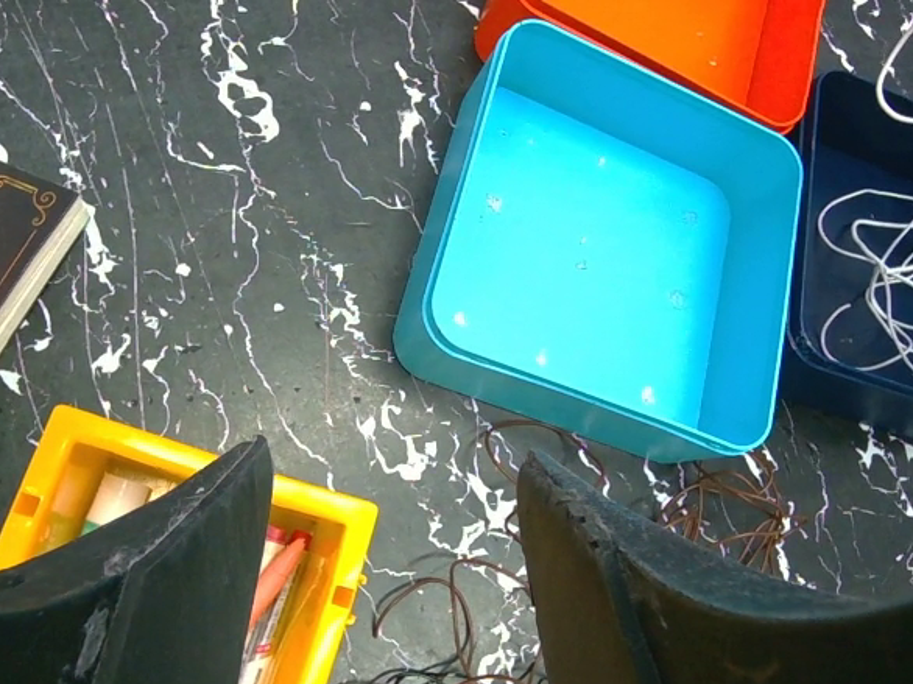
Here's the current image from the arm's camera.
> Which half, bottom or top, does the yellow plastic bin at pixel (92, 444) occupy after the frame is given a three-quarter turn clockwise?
Bottom
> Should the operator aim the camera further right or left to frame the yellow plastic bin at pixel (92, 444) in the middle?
Left
